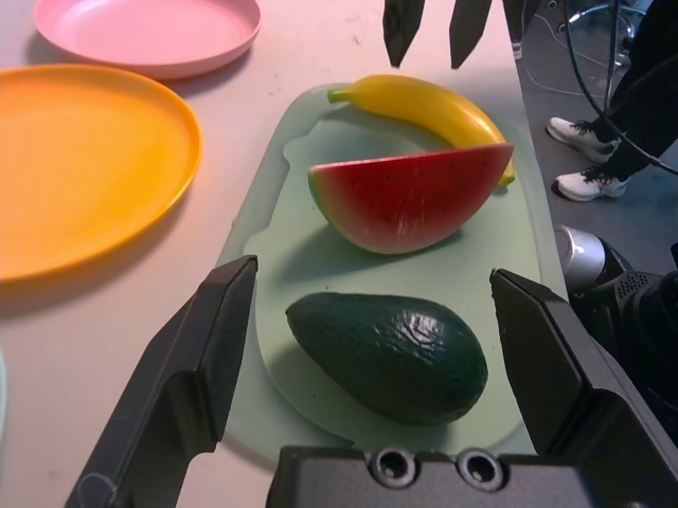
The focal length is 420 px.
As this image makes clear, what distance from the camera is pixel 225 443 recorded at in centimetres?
19.8

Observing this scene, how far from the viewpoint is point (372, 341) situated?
0.577ft

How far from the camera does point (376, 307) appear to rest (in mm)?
184

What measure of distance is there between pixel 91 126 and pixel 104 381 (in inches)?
8.01

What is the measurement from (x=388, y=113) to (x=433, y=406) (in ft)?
0.85

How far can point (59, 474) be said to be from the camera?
18.5 cm

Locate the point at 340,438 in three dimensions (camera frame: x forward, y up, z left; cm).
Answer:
(20.0, -8.8, -0.1)

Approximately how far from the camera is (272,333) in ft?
0.76

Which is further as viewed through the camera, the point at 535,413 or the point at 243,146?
the point at 243,146

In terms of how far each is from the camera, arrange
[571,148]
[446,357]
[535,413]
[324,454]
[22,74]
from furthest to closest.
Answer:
[571,148], [22,74], [446,357], [535,413], [324,454]

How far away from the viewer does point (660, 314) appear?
0.35m

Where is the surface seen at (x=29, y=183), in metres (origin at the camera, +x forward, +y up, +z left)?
(0.276, 0.048, 0.206)

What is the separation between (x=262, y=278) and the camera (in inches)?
9.92

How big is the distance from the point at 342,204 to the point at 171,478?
0.549 feet

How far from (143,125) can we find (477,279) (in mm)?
269

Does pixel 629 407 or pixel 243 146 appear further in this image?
pixel 243 146

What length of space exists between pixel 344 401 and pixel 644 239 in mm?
1650

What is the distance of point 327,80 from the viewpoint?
393mm

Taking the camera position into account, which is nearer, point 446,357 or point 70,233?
point 446,357

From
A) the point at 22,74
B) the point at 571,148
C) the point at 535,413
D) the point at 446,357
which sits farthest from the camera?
the point at 571,148

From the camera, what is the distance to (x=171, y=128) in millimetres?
316

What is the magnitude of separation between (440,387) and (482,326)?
0.09m

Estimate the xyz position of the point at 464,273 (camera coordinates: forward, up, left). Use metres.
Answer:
(0.266, -0.011, -0.080)
